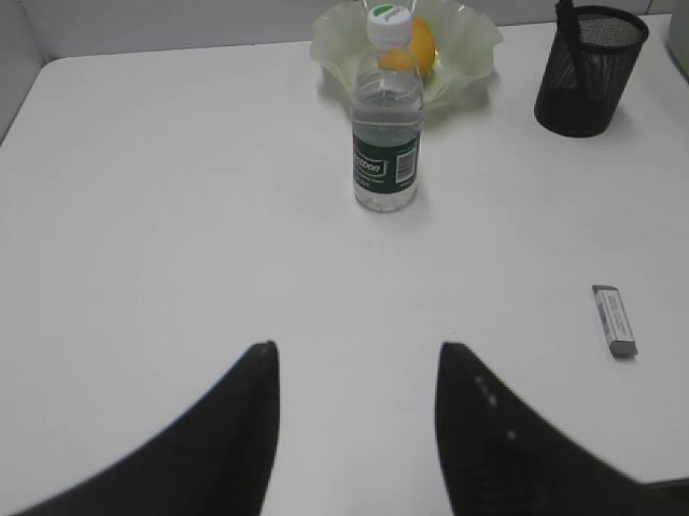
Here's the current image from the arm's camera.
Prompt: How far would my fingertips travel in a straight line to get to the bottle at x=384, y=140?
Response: 32.3 centimetres away.

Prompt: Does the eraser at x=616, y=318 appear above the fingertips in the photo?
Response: Yes.

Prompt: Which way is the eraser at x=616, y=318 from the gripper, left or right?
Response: Right, that's it.

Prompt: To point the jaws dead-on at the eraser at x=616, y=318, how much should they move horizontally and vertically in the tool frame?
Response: Move the gripper 19.6 centimetres right and 12.0 centimetres down.

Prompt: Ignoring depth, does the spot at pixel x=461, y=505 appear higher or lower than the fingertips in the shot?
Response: In the shot, the spot at pixel x=461, y=505 appears lower than the fingertips.

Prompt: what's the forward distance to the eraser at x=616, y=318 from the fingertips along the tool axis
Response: 24.8 centimetres forward.

